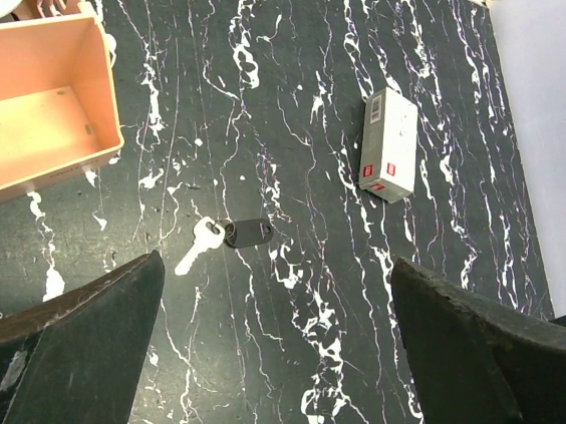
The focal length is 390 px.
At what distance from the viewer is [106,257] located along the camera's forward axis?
274 millimetres

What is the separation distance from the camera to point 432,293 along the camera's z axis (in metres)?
0.108

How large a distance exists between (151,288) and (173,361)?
180mm

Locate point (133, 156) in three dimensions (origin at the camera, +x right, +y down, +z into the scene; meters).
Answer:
(-0.113, -0.042, 0.296)

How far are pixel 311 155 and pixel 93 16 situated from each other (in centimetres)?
23.8

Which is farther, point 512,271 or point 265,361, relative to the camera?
point 512,271

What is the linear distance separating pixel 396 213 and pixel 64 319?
0.421 meters

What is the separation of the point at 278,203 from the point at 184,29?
0.570 ft

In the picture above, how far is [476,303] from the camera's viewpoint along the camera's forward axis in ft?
0.311

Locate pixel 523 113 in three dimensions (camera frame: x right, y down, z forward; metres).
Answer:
(0.436, -0.179, 0.711)

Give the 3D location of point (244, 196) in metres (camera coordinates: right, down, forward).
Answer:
(-0.034, -0.013, 0.346)

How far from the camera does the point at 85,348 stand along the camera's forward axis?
0.089 m

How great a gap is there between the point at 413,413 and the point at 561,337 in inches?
16.34

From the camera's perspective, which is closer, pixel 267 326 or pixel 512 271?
pixel 267 326

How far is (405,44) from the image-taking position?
0.532 m

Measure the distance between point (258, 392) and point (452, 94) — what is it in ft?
1.616

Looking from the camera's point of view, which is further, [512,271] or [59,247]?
[512,271]

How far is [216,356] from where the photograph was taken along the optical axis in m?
0.308

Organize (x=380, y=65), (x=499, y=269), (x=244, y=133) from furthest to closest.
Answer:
(x=499, y=269) > (x=380, y=65) > (x=244, y=133)

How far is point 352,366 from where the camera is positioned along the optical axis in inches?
15.22

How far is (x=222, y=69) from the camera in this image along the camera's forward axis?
35.4 cm

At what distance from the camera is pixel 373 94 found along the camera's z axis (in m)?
0.453

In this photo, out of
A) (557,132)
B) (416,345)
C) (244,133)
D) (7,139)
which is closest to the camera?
(416,345)
